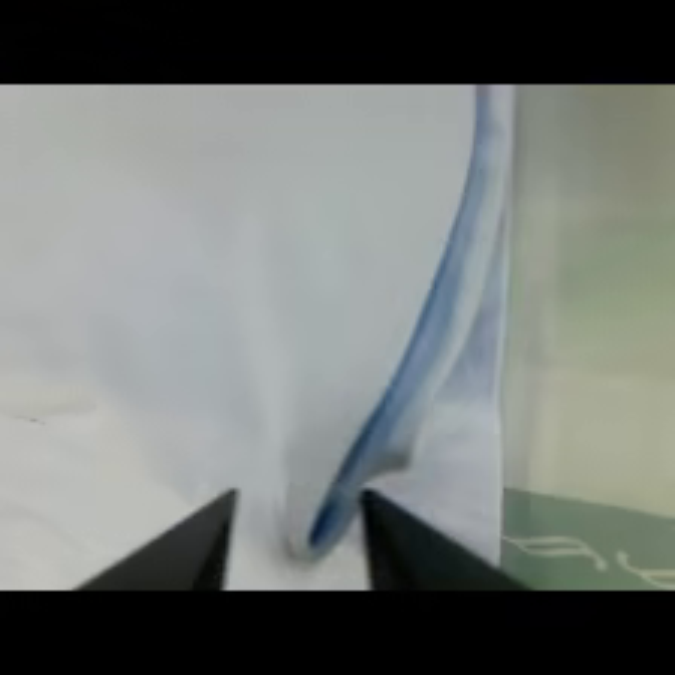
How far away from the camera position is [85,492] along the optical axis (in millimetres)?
372

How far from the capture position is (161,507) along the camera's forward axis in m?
0.342

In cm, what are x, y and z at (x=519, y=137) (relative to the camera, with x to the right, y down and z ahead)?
(5.7, -6.0, 17.4)

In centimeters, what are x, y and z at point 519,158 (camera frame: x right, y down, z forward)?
(5.8, -5.5, 17.7)

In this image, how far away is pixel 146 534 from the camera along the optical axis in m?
0.362

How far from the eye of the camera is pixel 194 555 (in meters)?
0.146

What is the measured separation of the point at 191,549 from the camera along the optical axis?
0.489ft

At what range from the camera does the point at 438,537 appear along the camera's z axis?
159mm

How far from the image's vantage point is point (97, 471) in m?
0.357

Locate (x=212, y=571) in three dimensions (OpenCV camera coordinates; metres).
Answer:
(-0.019, 0.046, 0.162)

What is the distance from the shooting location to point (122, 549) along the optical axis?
384mm

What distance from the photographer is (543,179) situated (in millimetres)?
176
